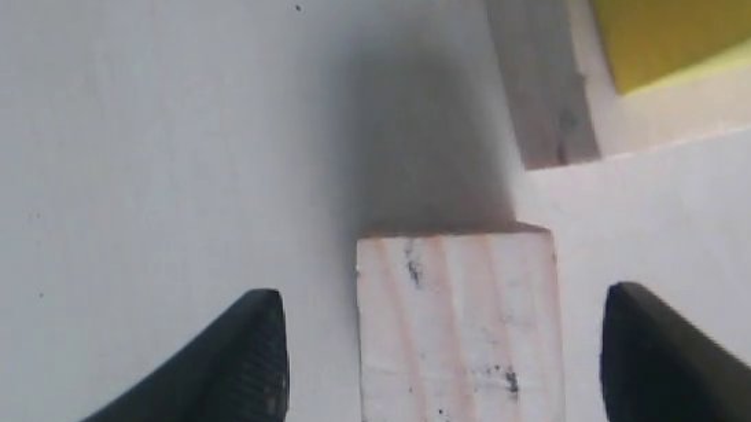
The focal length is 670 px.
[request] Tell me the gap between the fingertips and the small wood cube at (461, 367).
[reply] About 38 millimetres
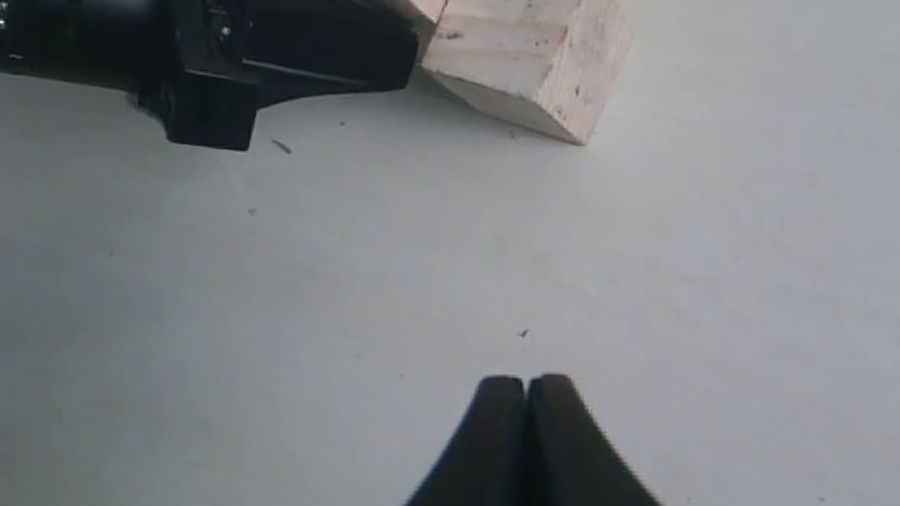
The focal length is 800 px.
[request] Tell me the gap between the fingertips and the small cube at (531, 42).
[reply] About 173 millimetres
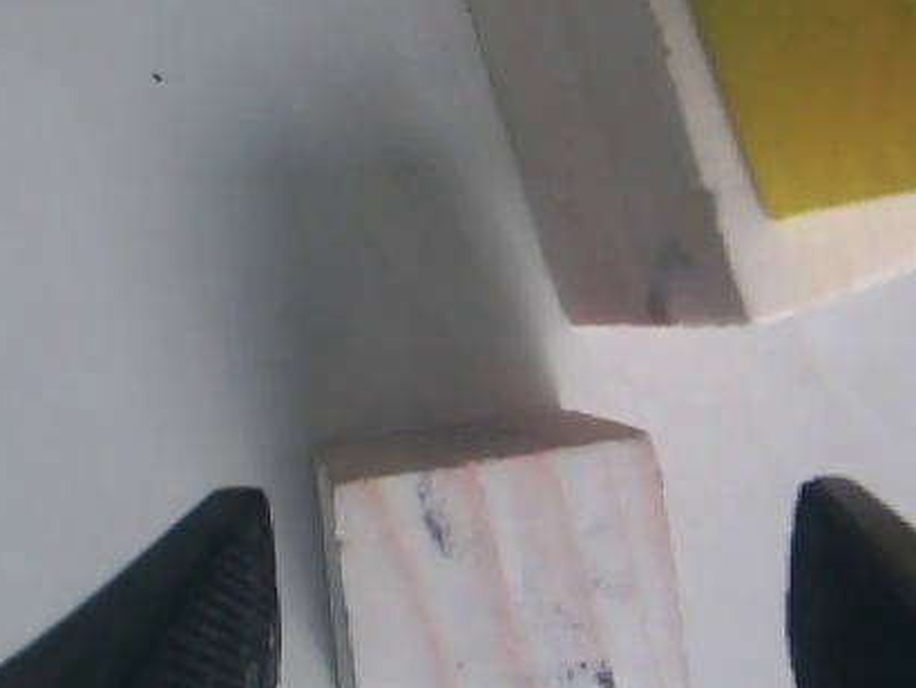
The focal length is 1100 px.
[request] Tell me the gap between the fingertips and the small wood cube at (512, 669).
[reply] About 37 millimetres
